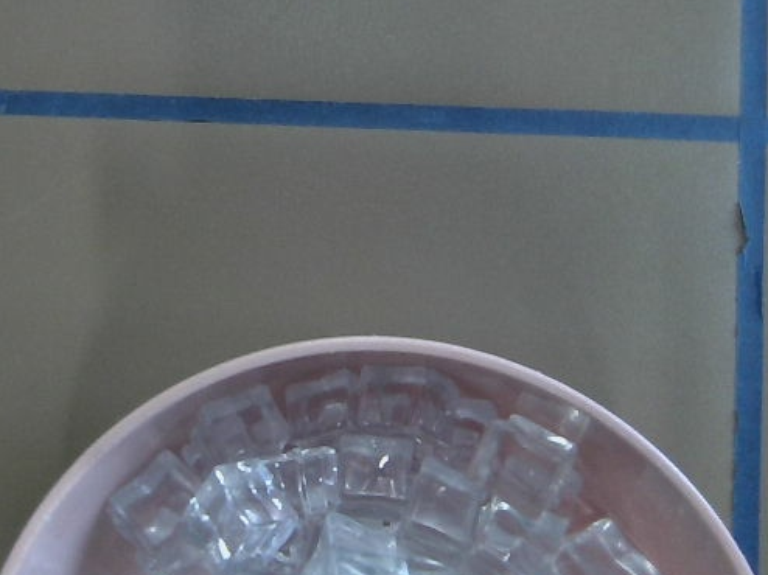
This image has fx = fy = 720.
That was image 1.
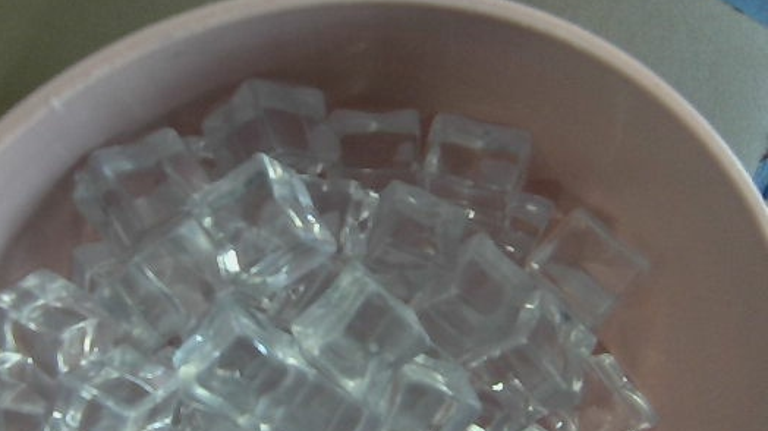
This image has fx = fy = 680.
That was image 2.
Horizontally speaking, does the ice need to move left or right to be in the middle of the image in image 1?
right
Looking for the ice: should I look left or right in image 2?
left
